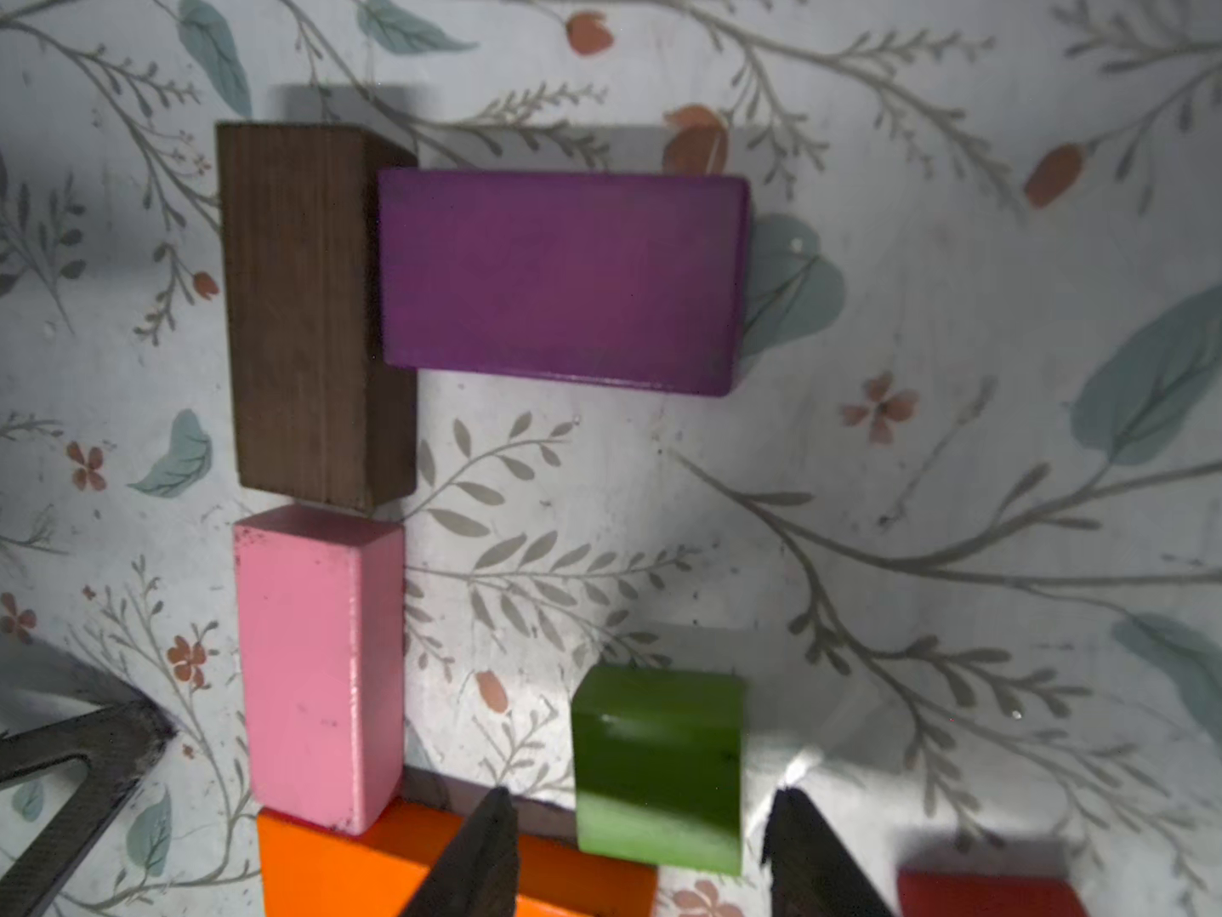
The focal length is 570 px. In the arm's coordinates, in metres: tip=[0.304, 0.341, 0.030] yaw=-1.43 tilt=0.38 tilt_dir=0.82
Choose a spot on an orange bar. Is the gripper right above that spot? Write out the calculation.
Orange bar: pixel (353, 885)
Going straight down, the gripper lands at: (660, 798)
Error right in the image ≈ -0.068 m
Error up in the image ≈ -0.034 m
Image right, in the arm's axes = (cos(yaw), sin(yaw)) = (cos(-1.43), sin(-1.43)) = (0.140, -0.990)
Image up, in the arm's axes = (-sin(yaw), cos(yaw)) = (0.990, 0.140)
Move = error right · image right + error up · image up = -0.068 · (0.140, -0.990) + (-0.034) · (0.990, 0.140) = (-0.043, 0.063) m
Goal = tip + move = (0.304, 0.341) + (-0.043, 0.063) = (0.261, 0.404) m
Distance to move = √((-0.043)² + 0.063²) = 0.076 m
Lined up (within 0.02 m)? 0.076 ≥ 0.02, so no
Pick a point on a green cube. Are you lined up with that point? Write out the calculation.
Green cube: pixel (659, 761)
Going straight down, the gripper lands at: (660, 798)
Error right in the image ≈ 0.000 m
Error up in the image ≈ 0.007 m
Image right, in the arm's axes = (cos(yaw), sin(yaw)) = (cos(-1.43), sin(-1.43)) = (0.140, -0.990)
Image up, in the arm's axes = (-sin(yaw), cos(yaw)) = (0.990, 0.140)
Move = error right · image right + error up · image up = 0.000 · (0.140, -0.990) + 0.007 · (0.990, 0.140) = (0.007, 0.001) m
Goal = tip + move = (0.304, 0.341) + (0.007, 0.001) = (0.311, 0.342) m
Distance to move = √(0.007² + 0.001²) = 0.007 m
Lined up (within 0.02 m)? 0.007 < 0.02, so yes
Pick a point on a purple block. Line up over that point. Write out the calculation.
Purple block: pixel (561, 281)
Going straight down, the gripper lands at: (660, 798)
Error right in the image ≈ -0.015 m
Error up in the image ≈ 0.081 m
Image right, in the arm's axes = (cos(yaw), sin(yaw)) = (cos(-1.43), sin(-1.43)) = (0.140, -0.990)
Image up, in the arm's axes = (-sin(yaw), cos(yaw)) = (0.990, 0.140)
Move = error right · image right + error up · image up = -0.015 · (0.140, -0.990) + 0.081 · (0.990, 0.140) = (0.078, 0.026) m
Goal = tip + move = (0.304, 0.341) + (0.078, 0.026) = (0.382, 0.367) m
Distance to move = √(0.078² + 0.026²) = 0.082 m
Lined up before moving (within 0.02 m)? 0.082 ≥ 0.02, so no
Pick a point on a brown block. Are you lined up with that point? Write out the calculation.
Brown block: pixel (315, 310)
Going straight down, the gripper lands at: (660, 798)
Error right in the image ≈ -0.061 m
Error up in the image ≈ 0.078 m
Image right, in the arm's axes = (cos(yaw), sin(yaw)) = (cos(-1.43), sin(-1.43)) = (0.140, -0.990)
Image up, in the arm's axes = (-sin(yaw), cos(yaw)) = (0.990, 0.140)
Move = error right · image right + error up · image up = -0.061 · (0.140, -0.990) + 0.078 · (0.990, 0.140) = (0.069, 0.071) m
Goal = tip + move = (0.304, 0.341) + (0.069, 0.071) = (0.373, 0.412) m
Distance to move = √(0.069² + 0.071²) = 0.099 m
Lined up (within 0.02 m)? 0.099 ≥ 0.02, so no
